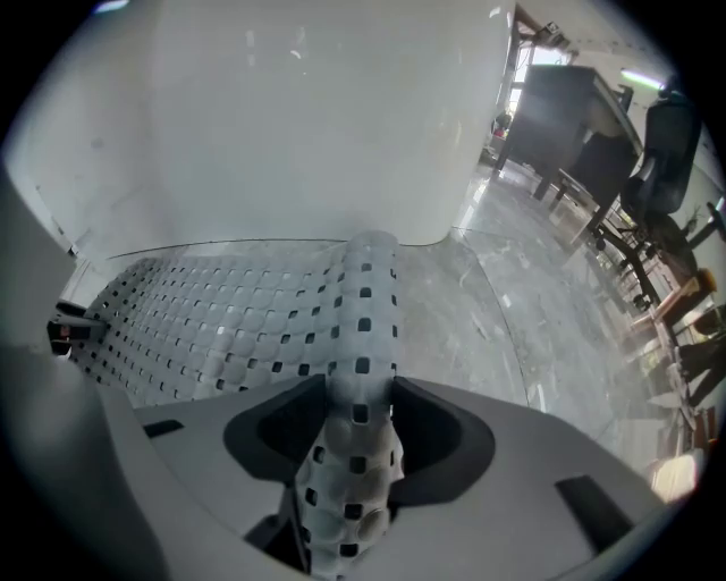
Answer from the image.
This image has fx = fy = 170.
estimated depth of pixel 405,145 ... 13.7 cm.
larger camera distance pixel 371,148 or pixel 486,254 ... Pixel 486,254.
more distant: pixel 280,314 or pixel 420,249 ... Pixel 420,249.
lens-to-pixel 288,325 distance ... 13.4 cm.
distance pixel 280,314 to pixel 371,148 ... 18.3 cm.
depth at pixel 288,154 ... 14.3 cm.
